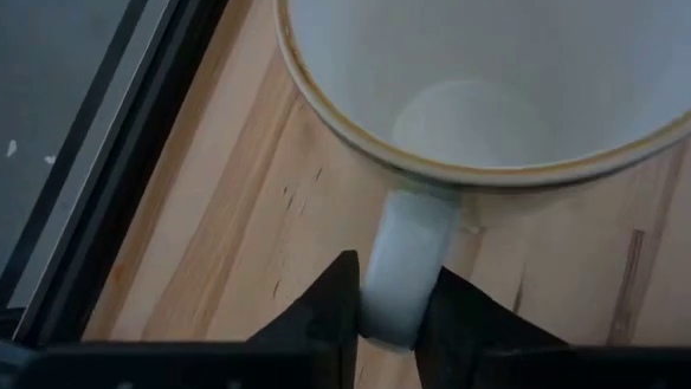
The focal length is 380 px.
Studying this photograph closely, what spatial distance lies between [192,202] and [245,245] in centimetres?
3.9

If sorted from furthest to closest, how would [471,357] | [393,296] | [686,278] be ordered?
[686,278]
[393,296]
[471,357]

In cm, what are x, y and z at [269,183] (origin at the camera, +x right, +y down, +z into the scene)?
(-3.9, -0.5, 19.9)

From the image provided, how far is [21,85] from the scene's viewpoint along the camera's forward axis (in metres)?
1.400

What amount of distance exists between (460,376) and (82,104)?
5.264 ft

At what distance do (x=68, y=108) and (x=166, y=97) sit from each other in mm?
1441

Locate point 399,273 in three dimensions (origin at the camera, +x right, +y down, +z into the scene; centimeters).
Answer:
(1.2, 1.8, 8.4)

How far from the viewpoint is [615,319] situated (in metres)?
0.156

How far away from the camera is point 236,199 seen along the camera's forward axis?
0.201 m

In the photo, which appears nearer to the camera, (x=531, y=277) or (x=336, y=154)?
(x=531, y=277)

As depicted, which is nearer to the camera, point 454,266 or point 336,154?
point 454,266

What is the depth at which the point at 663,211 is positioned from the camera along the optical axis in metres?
0.161

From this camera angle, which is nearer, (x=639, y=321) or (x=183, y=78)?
(x=639, y=321)

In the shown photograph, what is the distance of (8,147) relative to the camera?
53.42 inches

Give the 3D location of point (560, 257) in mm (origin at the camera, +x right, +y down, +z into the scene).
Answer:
(95, 28, 165)

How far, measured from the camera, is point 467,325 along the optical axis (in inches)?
2.52

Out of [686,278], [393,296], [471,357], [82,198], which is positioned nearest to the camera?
[471,357]

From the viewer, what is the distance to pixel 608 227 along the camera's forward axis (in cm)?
16.4

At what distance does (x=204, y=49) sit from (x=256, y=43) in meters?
0.032

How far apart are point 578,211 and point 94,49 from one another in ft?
5.398

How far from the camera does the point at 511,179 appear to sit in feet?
0.211

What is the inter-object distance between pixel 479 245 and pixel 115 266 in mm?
189

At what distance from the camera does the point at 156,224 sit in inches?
8.13
